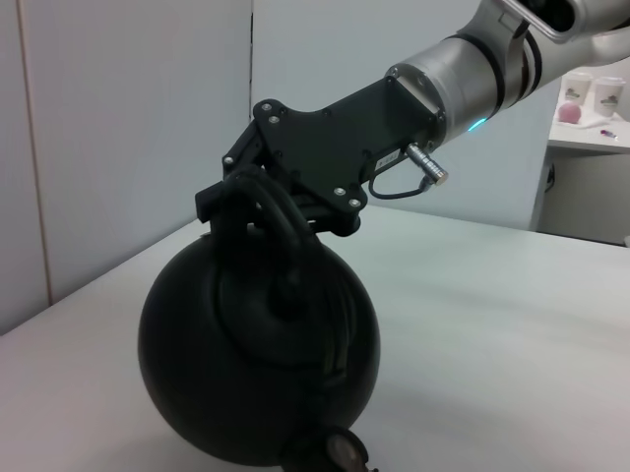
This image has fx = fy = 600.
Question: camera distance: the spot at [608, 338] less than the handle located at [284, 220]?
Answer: No.

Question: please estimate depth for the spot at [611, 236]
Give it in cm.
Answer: ~204.8 centimetres.

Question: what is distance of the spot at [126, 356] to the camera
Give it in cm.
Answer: ~46.7 centimetres.

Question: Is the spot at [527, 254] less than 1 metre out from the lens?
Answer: Yes.

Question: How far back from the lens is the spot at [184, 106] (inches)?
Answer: ~26.9 inches.

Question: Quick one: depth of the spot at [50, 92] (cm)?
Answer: ~48.8 centimetres.

